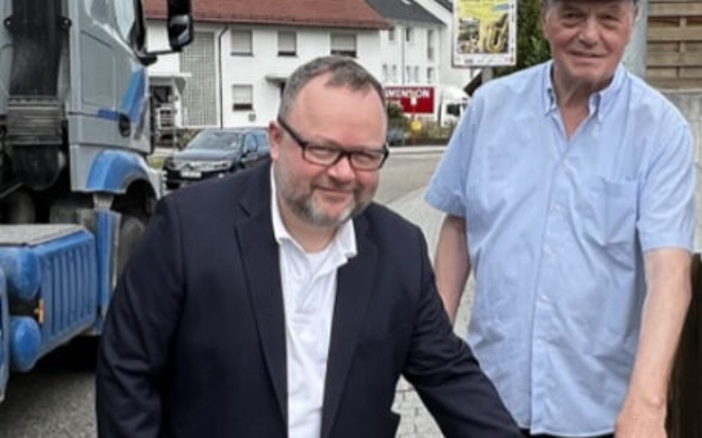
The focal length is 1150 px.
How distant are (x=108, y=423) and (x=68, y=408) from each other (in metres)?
4.81

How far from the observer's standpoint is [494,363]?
2.76 m

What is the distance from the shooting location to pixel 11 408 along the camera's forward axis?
262 inches

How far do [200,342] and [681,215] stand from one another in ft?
3.76

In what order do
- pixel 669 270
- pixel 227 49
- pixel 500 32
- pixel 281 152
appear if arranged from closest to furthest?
pixel 281 152 → pixel 669 270 → pixel 500 32 → pixel 227 49

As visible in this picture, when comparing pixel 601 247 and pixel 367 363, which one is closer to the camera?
pixel 367 363

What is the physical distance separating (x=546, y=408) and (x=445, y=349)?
0.46 m

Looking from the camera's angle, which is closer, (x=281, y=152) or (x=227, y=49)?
(x=281, y=152)

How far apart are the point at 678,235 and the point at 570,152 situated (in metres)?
0.29

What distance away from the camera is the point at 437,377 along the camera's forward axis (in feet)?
7.72

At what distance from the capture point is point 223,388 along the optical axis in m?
2.10

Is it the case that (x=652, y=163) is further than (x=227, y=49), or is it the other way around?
(x=227, y=49)

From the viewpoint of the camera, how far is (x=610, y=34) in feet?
8.46

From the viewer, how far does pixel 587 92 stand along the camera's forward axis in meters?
2.66

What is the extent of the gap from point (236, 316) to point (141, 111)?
6.40m

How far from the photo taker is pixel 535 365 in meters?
2.69

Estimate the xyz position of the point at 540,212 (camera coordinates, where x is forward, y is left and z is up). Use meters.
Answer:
(2.67, -0.43, 0.01)

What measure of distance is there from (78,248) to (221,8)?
52.3 meters

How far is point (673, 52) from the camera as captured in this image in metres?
7.43

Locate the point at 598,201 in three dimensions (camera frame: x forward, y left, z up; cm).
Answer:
(264, -55, 4)

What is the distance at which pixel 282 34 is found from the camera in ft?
194

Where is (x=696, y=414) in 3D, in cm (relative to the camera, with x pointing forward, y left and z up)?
(427, -124, -71)

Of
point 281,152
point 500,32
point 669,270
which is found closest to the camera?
point 281,152
